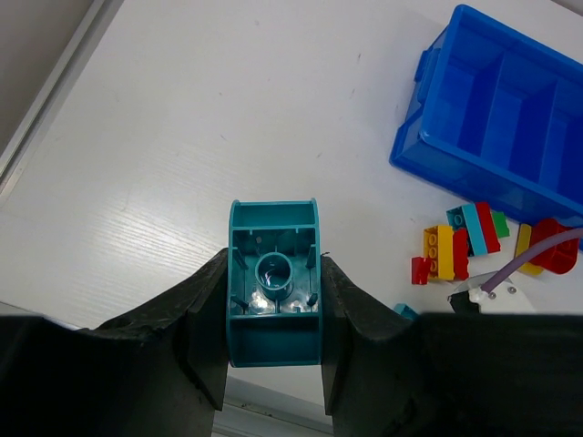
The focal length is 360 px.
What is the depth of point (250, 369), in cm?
37.5
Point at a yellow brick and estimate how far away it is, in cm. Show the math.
Location: (438, 237)
Edge pixels: (438, 225), (439, 279)
Span in pixels = sqrt((439 - 438)**2 + (279 - 225)**2) = 54 px
Real span ~ 6.2 cm
Depth = focal length * real span / span in pixels = 360 * 6.2 / 54 = 41.3 cm
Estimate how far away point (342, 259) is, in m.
0.419
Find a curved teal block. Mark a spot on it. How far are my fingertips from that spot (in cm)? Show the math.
Where the fingertips would meet: at (276, 262), depth ~ 14.9 cm
Curved teal block: at (274, 302), depth ~ 13.5 cm
Ahead = object depth - fingertip depth = 13.5 - 14.9 = -1.4 cm
Right of the fingertips ~ 0.0 cm
Down from the fingertips ~ 1.4 cm
Total distance = sqrt(ahead**2 + right**2 + down**2) = sqrt((-1.4)**2 + 0.0**2 + 1.4**2) = 2.0 cm
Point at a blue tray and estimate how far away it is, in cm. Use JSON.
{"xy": [519, 86], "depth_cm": 50.0}
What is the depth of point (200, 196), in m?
0.400
